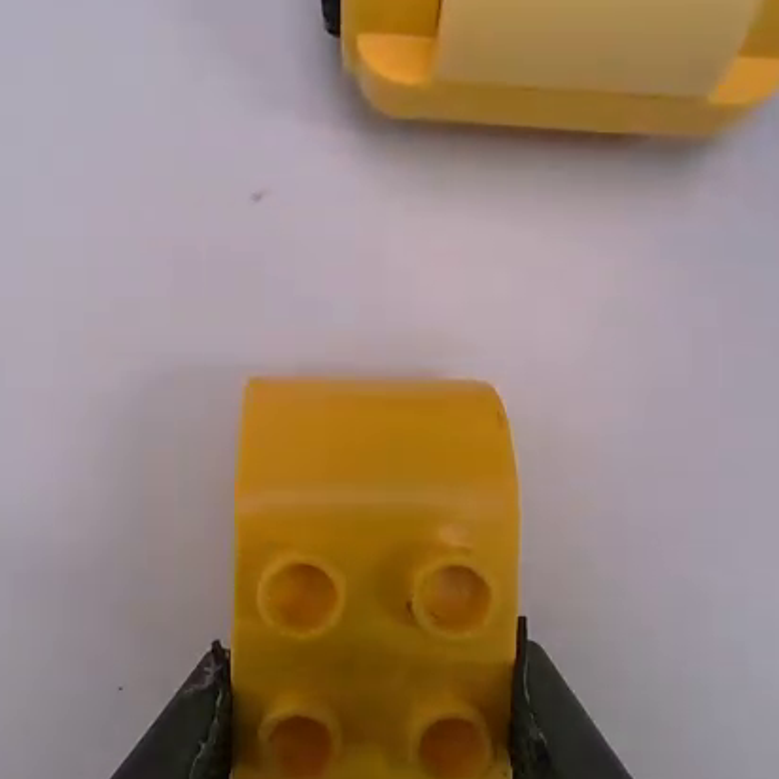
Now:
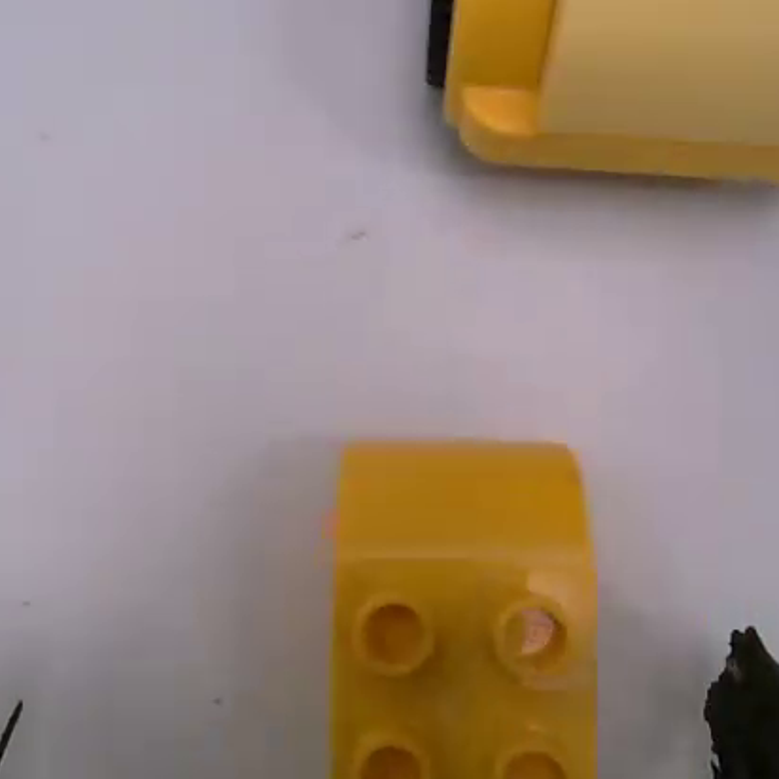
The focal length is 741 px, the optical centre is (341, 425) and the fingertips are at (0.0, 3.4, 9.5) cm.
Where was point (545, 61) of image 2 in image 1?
[440, 4]
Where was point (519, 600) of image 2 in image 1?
[437, 557]
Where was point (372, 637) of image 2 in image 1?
[279, 599]
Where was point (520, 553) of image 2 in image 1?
[439, 503]
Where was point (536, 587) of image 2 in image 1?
[456, 542]
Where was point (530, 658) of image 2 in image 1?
[449, 619]
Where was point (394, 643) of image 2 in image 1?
[302, 605]
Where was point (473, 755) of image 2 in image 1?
[387, 722]
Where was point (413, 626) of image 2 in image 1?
[323, 587]
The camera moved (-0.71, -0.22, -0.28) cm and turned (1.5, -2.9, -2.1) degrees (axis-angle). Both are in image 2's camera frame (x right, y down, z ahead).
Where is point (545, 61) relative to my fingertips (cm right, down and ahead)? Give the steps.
Match in image 1: (440, 4)
Lens distortion: small
Without the rotation = (440, 4) rotated by (-1.5, 2.9, 2.1) degrees = (492, 30)
Disparity in x = 492 - 545 = -53 px
Pixels from centre = 492 - 341 = 151 px
Depth = (focal length × move right - pixels from centre × move ahead) / disparity = (741 × (-0.71) - 151 × (-0.28)) / (-53) = (-526.11 - (-42.28)) / (-53) = -483.83 / (-53) = 9.1 cm
Right of the camera = (x - centre x) × depth / focal length = (545 - 341) × 9.1 / 741 = 2.5 cm
Down from the camera = (y - centre y) × depth / focal length = (61 - 425) × 9.1 / 741 = -4.5 cm
Offset = (right, down, depth) - fingertips = (2.5, -4.5, 9.1) - (0.0, 3.4, 9.5) = (2.5, -7.9, -0.4) cm
Between the fingers? no
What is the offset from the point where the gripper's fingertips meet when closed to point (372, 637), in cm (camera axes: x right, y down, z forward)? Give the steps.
Match in image 1: (279, 599)
Lens distortion: small
Without the rotation = (279, 599) rotated by (-1.5, 2.9, 2.1) degrees = (310, 617)
Disparity in x = 310 - 372 = -62 px
Pixels from centre = 310 - 341 = -31 px
Depth = (focal length × move right - pixels from centre × move ahead) / disparity = (741 × (-0.71) - (-31) × (-0.28)) / (-62) = (-526.11 - 8.68) / (-62) = -534.79 / (-62) = 8.6 cm
Right of the camera = (x - centre x) × depth / focal length = (372 - 341) × 8.6 / 741 = 0.4 cm
Down from the camera = (y - centre y) × depth / focal length = (637 - 425) × 8.6 / 741 = 2.5 cm
Offset = (right, down, depth) - fingertips = (0.4, 2.5, 8.6) - (0.0, 3.4, 9.5) = (0.4, -0.9, -0.9) cm
Between the fingers? maybe
